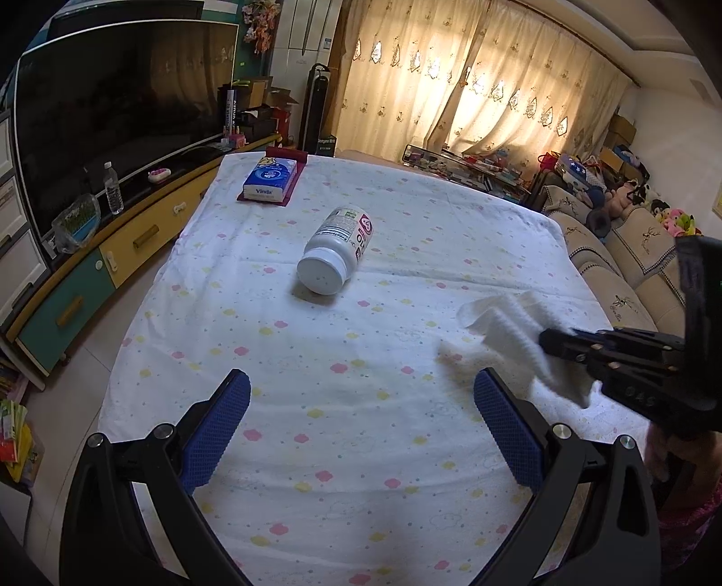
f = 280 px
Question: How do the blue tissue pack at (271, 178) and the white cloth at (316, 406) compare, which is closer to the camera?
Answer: the white cloth

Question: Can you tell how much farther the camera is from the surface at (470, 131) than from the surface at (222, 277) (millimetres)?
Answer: about 2040 mm

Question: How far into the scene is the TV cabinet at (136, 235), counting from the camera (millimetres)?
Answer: about 901 mm

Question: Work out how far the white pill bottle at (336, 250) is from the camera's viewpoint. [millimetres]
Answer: about 217 mm

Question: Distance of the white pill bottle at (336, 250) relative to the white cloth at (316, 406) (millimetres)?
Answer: about 118 mm

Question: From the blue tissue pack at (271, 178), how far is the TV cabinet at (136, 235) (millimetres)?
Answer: about 1051 mm

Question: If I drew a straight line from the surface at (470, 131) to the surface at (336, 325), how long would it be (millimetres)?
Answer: about 2886 mm

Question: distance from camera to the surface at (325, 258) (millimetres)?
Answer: about 206 mm

